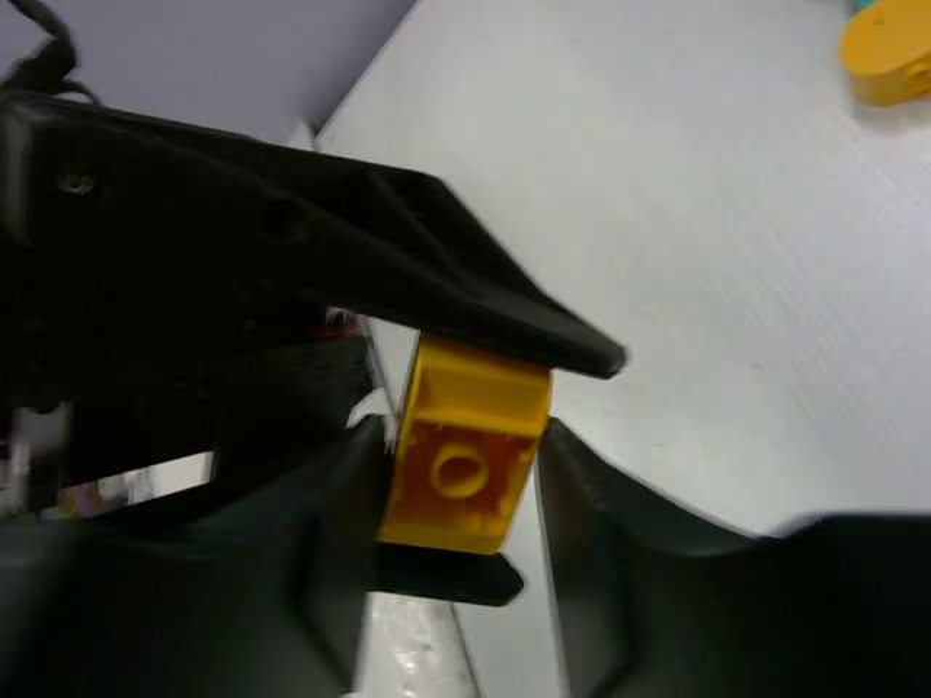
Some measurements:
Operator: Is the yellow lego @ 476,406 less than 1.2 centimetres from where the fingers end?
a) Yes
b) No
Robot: b) No
